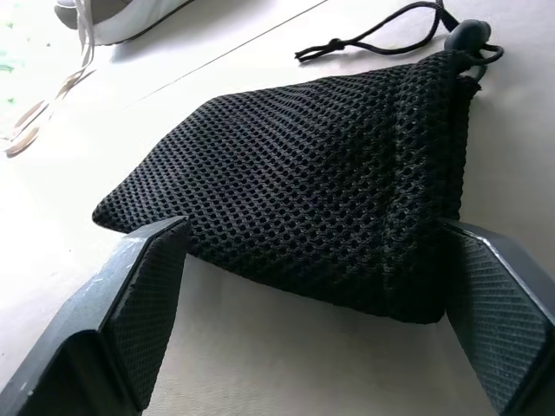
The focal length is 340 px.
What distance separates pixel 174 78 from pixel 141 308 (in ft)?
0.839

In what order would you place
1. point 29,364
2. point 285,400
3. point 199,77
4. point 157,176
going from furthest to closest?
1. point 199,77
2. point 157,176
3. point 285,400
4. point 29,364

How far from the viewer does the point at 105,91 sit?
357mm

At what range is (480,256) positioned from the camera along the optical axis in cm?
7.3

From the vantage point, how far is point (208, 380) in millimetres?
111

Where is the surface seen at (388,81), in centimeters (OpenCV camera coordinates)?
(3.9, -4.5, 11.9)

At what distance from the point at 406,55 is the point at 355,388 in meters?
0.146

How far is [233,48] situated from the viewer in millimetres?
262

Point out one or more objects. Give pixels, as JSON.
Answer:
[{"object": "mesh pouch", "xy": [330, 190]}]

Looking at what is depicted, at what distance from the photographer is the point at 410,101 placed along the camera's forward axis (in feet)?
0.350

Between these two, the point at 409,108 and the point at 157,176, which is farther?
the point at 157,176

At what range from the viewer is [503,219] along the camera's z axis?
0.097 meters

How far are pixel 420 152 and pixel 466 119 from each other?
0.104ft

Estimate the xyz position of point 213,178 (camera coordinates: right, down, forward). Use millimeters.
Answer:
(-25, -12, 135)

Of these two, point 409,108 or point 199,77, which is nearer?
point 409,108

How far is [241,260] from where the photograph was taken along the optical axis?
10.9 cm

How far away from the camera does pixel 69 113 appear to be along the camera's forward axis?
1.221 ft

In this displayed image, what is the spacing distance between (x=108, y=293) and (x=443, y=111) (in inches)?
3.94
